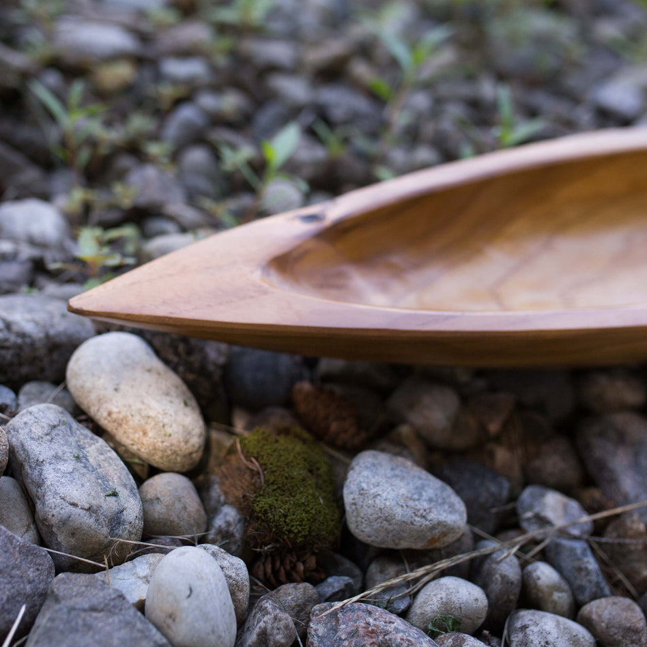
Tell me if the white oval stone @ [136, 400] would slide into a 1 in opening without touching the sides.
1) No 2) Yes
1) No

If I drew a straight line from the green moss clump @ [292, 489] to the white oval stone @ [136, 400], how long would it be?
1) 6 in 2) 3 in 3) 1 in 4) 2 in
2) 3 in

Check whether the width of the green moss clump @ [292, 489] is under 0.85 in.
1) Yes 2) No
2) No

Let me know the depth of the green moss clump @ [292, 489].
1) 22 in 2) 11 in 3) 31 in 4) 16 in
4) 16 in

